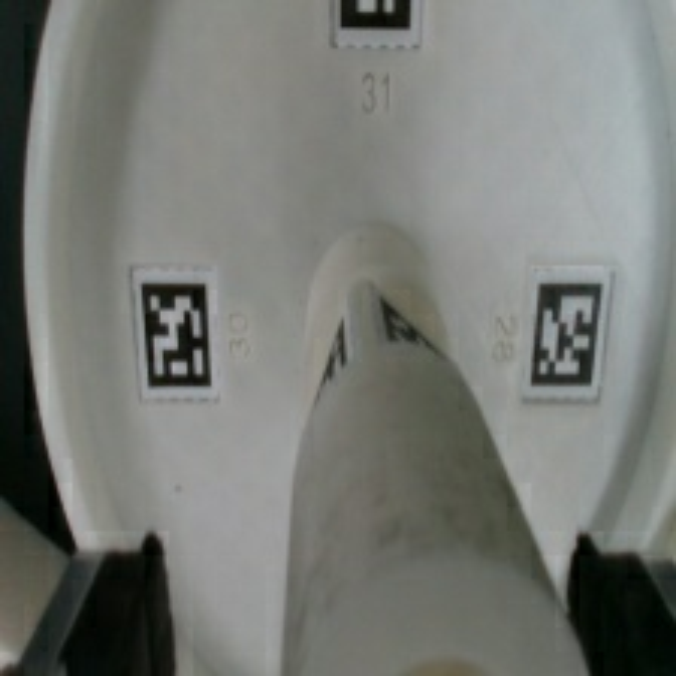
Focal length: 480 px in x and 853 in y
Relative to the spot at pixel (291,635), the spot at pixel (583,372) is further back by 0.088 meters.
Comparing how far the spot at pixel (315,577) and the spot at pixel (514,155) are from the camera, the farther is the spot at pixel (514,155).
Checking the spot at pixel (339,442) against the spot at pixel (267,258), the farther from the camera turns out to be the spot at pixel (267,258).
The Euclidean distance from the spot at pixel (583,372) to the spot at pixel (267,258) measures 0.106 meters.
The range from the camera to the spot at pixel (457,143) is 0.144 meters.
The segment joining the spot at pixel (315,577) and the spot at pixel (457,143) has a length of 0.099 meters.
